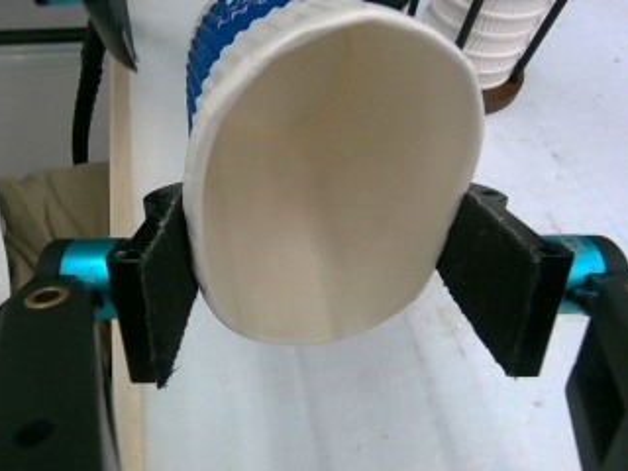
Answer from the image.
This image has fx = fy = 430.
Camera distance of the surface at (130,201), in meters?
About 0.263 m from the camera.
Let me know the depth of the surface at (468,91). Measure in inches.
Approximately 3.7 in.
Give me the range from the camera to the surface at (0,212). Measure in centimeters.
Maybe 34.1 cm.
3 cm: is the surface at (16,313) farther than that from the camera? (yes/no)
Yes
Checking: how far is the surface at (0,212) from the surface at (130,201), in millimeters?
About 168 mm, straight-line.
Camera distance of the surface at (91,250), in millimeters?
I'd say 82 mm.
